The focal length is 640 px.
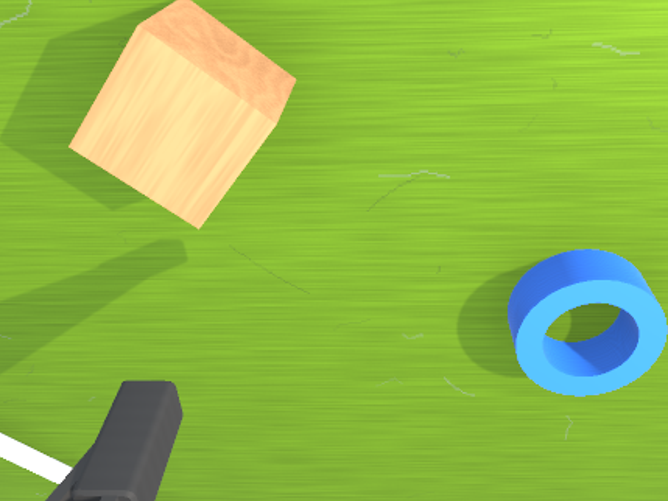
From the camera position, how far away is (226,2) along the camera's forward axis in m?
0.184

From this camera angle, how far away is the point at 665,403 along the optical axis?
0.819ft

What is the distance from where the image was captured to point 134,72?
157mm

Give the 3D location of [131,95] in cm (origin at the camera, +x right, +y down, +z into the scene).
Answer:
(-5.0, -3.8, 16.1)

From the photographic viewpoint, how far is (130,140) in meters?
0.167

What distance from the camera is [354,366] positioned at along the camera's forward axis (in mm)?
251

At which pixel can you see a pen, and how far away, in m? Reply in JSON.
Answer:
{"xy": [61, 469], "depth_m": 0.288}

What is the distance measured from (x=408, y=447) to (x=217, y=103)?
17.6 centimetres

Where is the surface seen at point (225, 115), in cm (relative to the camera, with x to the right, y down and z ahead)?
(-2.7, -3.4, 16.1)

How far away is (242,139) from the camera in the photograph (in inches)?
6.46

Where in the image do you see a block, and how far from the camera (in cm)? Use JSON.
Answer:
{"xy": [184, 111], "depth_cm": 16.2}

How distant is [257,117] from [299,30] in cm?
4.1

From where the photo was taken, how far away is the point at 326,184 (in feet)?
0.694

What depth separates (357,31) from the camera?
7.30 inches
